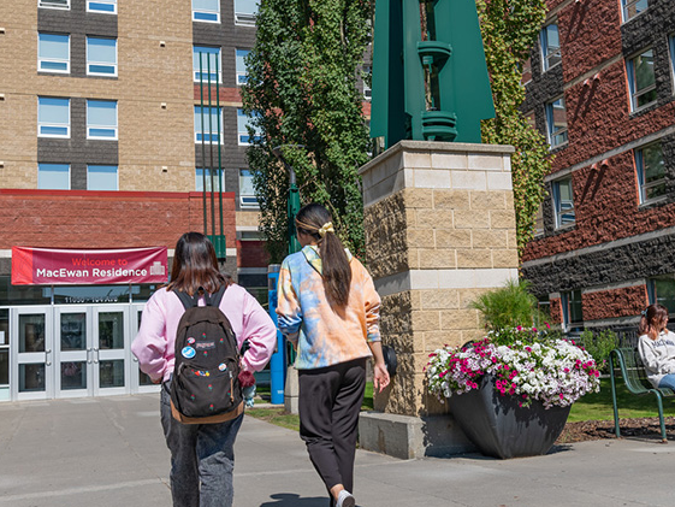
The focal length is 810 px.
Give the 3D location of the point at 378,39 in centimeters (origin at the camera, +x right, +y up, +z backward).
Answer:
(47, 245, -923)

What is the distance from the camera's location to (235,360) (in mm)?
4273

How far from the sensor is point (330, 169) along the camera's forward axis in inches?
724

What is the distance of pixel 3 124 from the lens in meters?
30.6

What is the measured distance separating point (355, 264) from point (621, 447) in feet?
13.9

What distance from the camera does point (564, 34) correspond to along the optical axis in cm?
2629

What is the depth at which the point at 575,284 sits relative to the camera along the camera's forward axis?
85.0 ft

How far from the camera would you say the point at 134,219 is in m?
26.6

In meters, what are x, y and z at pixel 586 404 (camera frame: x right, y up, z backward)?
(4.35, -2.62, -13.96)

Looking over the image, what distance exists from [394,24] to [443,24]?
0.58 meters

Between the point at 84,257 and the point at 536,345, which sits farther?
the point at 84,257

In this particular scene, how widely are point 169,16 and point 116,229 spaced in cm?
1087

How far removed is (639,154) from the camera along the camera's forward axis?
23.1 meters

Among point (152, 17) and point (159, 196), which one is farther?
point (152, 17)

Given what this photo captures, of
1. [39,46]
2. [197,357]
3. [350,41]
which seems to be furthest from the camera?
[39,46]

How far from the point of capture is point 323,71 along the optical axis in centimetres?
1795

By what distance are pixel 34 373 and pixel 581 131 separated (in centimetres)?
1868

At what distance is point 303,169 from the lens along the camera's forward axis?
18502mm

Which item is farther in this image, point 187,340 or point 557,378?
point 557,378

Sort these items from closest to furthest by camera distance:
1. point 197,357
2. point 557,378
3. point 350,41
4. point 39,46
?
point 197,357
point 557,378
point 350,41
point 39,46

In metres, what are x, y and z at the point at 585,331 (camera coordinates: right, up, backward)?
(7.41, -2.34, -23.87)

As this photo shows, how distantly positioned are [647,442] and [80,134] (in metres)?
27.4

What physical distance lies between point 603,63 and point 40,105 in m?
20.5
